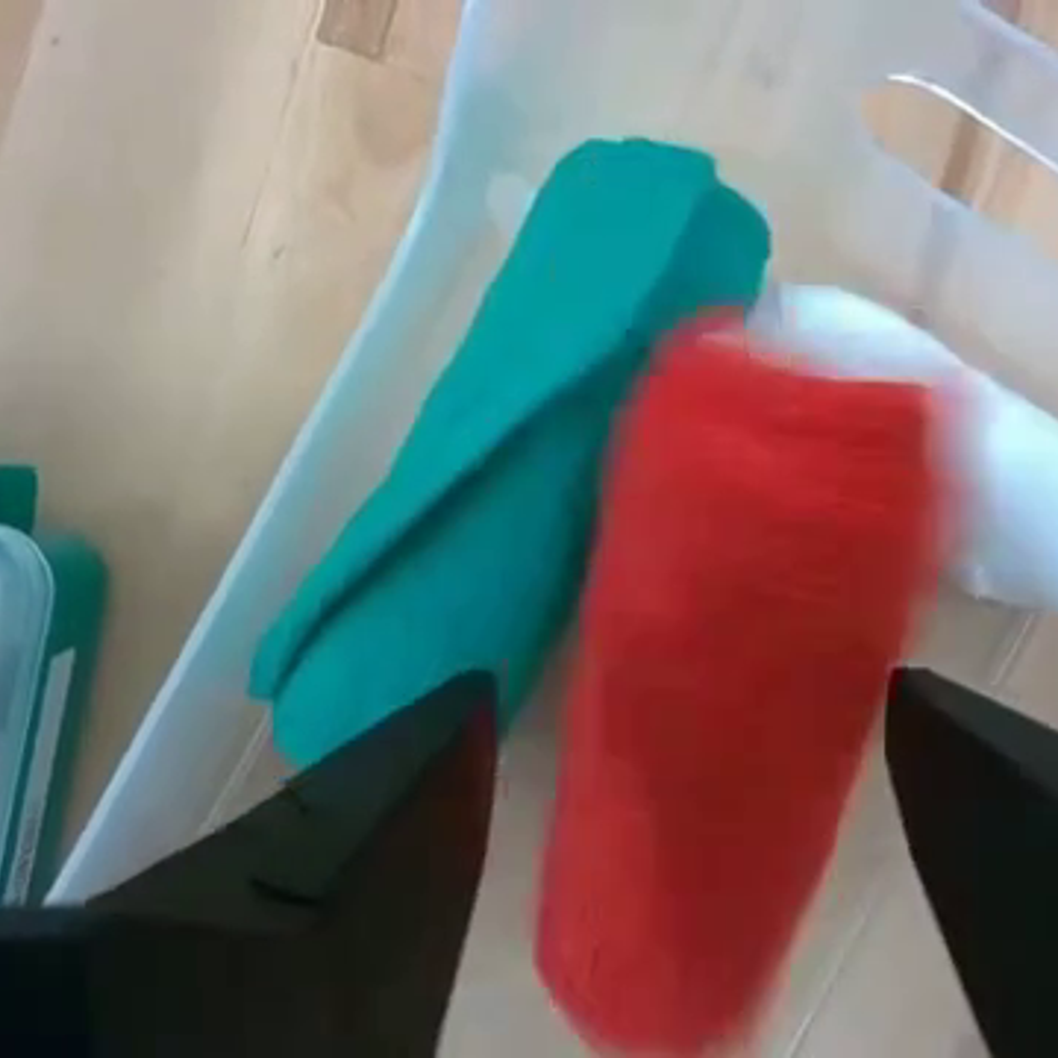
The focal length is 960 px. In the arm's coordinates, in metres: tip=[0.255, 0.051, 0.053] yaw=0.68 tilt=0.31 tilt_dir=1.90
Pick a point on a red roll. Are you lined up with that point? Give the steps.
Red roll: at (774, 495)
Going straight down, the gripper lands at: (690, 696)
Error right in the picture ~ 0.009 m
Error up in the picture ~ 0.024 m
Picture right, in the arm's axes = (cos(yaw), sin(yaw)) = (cos(0.68), sin(0.68)) = (0.778, 0.629)
Picture up, in the arm's axes = (-sin(yaw), cos(yaw)) = (-0.629, 0.778)
Move = error right * picture right + error up * picture up = 0.009 * (0.778, 0.629) + 0.024 * (-0.629, 0.778) = (-0.008, 0.024) m
Goal = tip + move = (0.255, 0.051) + (-0.008, 0.024) = (0.247, 0.075) m
Length of the move = sqrt((-0.008)**2 + 0.024**2) = 0.025 m
Lined up (within 0.02 m)? 0.025 >= 0.02, so no
